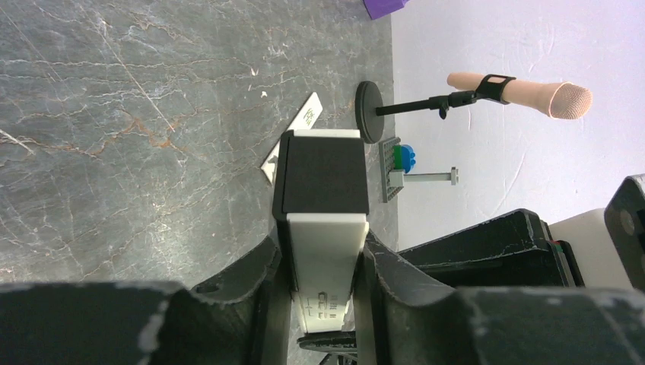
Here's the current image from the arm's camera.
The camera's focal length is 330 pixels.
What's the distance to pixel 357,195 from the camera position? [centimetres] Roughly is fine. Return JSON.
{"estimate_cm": 9}

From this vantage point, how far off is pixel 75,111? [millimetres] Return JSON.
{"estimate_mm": 190}

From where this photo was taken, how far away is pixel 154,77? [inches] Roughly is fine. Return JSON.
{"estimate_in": 9}

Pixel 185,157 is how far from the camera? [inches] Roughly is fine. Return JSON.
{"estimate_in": 10}

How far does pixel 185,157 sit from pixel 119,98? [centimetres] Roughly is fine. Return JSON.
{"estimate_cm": 6}

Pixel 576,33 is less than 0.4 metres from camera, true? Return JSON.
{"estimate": false}

